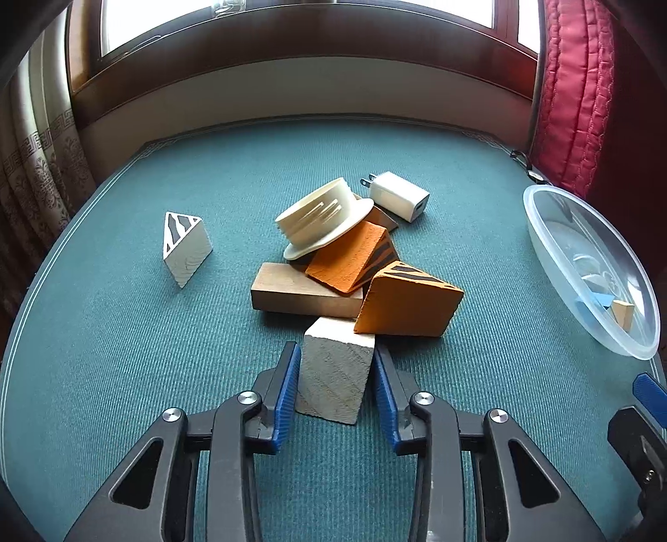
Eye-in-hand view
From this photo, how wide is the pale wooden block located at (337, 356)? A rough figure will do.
0.03m
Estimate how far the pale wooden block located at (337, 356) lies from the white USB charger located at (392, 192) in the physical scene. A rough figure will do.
0.14m
